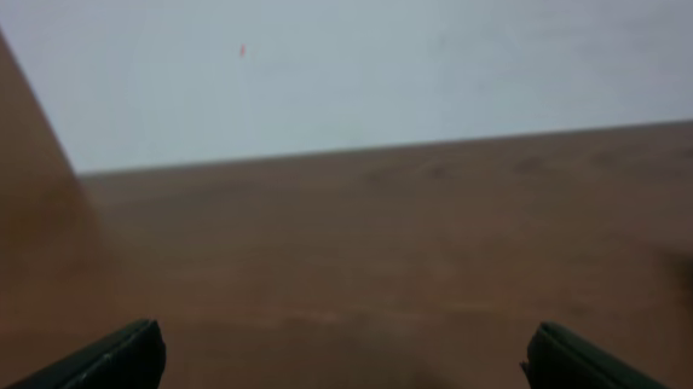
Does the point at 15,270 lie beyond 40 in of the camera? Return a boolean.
False
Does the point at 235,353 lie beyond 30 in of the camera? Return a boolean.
False
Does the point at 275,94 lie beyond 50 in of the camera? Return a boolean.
False
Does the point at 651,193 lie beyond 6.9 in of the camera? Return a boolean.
True
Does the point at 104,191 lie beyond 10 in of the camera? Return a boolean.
True
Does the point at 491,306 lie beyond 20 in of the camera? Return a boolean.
False
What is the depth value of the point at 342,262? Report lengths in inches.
Around 15.2 in.
